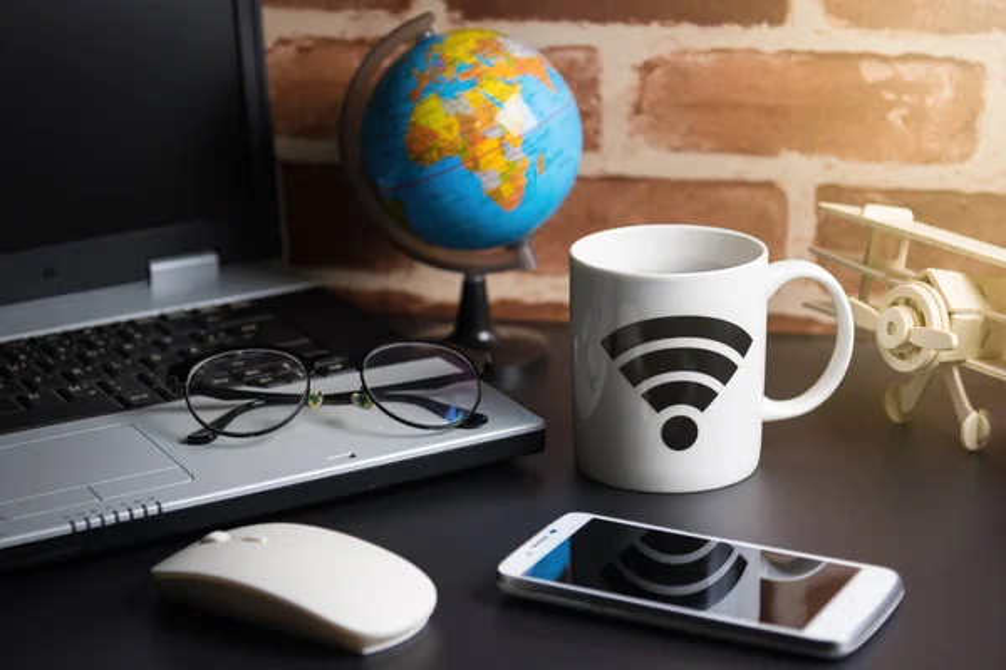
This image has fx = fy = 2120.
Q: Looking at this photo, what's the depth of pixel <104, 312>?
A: 105.8 centimeters
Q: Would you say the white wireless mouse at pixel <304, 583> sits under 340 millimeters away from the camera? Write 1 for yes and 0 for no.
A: 0
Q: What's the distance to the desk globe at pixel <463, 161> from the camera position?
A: 98.3 centimeters
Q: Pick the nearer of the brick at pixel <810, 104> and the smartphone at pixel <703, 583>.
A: the smartphone
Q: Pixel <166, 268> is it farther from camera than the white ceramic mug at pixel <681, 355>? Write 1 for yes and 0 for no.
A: 1
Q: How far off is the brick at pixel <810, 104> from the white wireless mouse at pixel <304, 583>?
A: 42.4 centimeters
